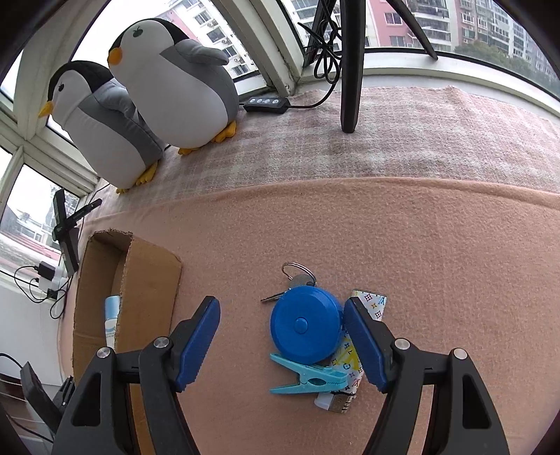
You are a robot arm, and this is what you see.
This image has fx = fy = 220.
I need the actual distance from the blue tape measure seen at (305, 323) to pixel (213, 216), not the on-screen one. No need to be exact.
~6 inches
From the camera, how far is the blue tape measure seen at (305, 323)? No need to be exact.
~4 inches
What's the depth of pixel (123, 125) in this frame? No need to be exact.
~9 inches
Who's farther from the camera here, pixel (407, 114) or pixel (376, 274)?
Pixel (407, 114)
